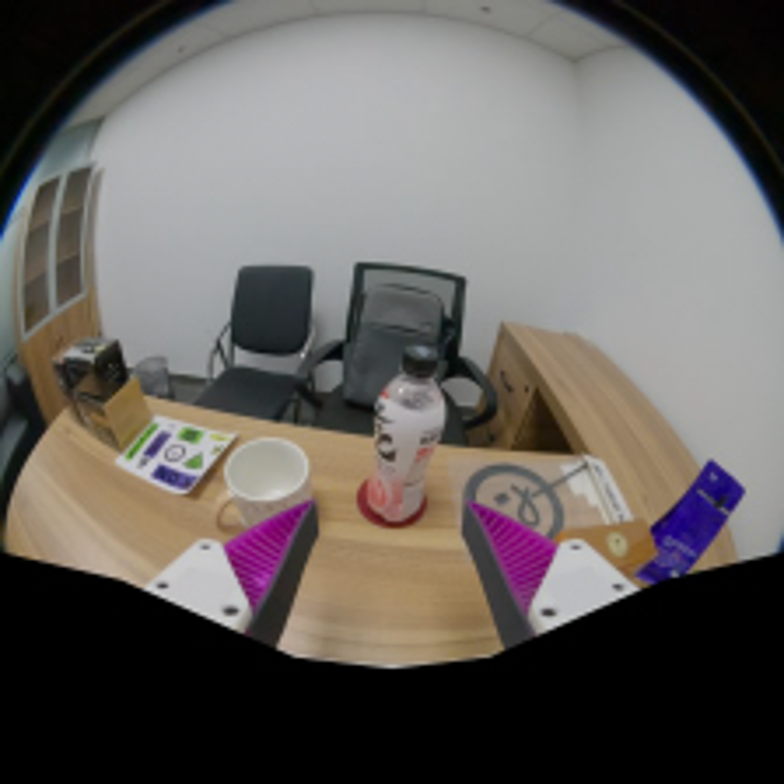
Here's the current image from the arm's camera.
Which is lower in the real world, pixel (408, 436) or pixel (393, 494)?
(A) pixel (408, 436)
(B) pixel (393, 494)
B
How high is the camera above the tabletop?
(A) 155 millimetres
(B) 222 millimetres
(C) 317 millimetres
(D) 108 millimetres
C
